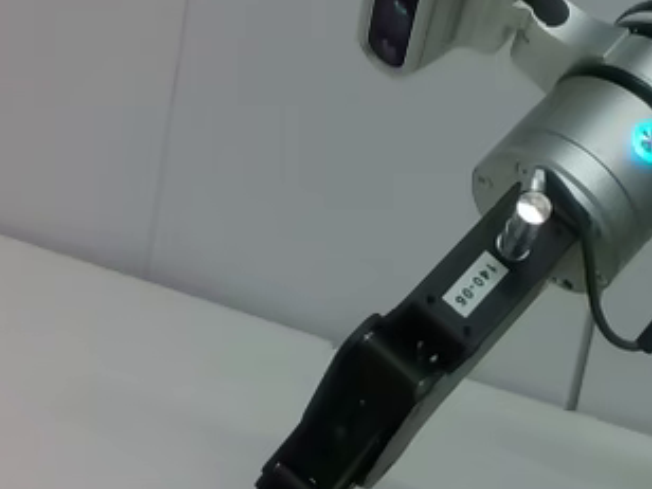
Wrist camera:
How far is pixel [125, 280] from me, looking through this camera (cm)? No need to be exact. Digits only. 101
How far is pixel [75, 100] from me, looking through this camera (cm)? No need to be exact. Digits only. 103
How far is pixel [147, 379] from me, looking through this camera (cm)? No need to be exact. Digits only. 76
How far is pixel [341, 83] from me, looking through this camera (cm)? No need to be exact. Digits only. 93
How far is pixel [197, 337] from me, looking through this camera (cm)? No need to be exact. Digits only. 88
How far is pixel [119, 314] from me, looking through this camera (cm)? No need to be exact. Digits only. 90
